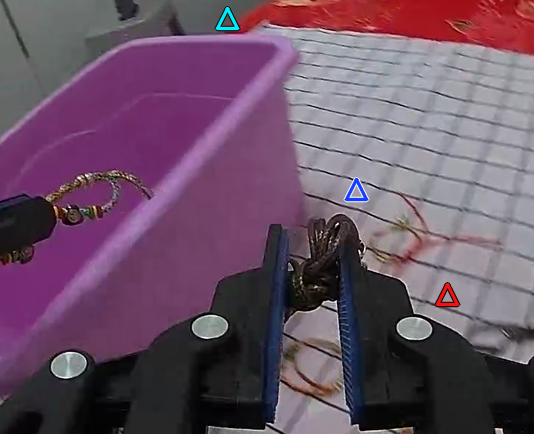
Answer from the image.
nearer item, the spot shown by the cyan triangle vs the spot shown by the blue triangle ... The spot shown by the blue triangle.
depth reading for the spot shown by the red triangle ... 14.7 inches.
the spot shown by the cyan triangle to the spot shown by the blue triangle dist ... 75.5 inches.
